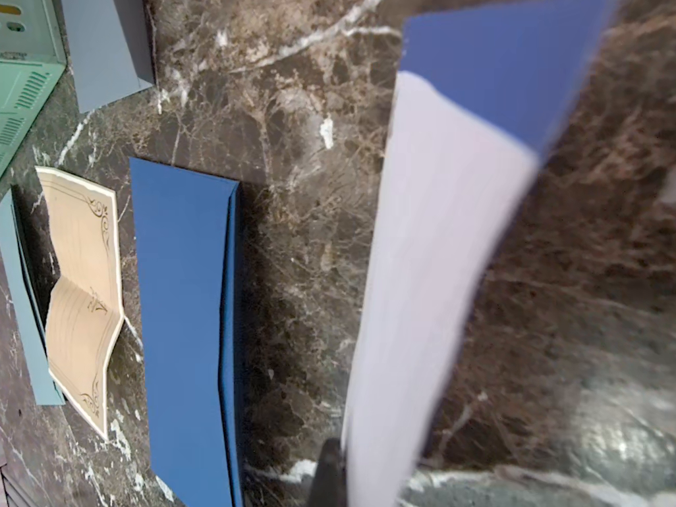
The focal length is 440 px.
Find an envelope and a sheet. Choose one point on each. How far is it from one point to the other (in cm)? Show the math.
Envelope: at (183, 203), depth ~ 25.0 cm
Sheet: at (86, 299), depth ~ 37.0 cm
Offset in the image plane ~ 14.4 cm
Depth offset = 37.0 - 25.0 = 12.0 cm
Distance = sqrt(offset in the image plane**2 + depth offset**2) = sqrt(14.4**2 + 12.0**2) = 18.7 cm
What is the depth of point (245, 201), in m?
0.217
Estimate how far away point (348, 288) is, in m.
0.181
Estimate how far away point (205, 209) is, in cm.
23.7
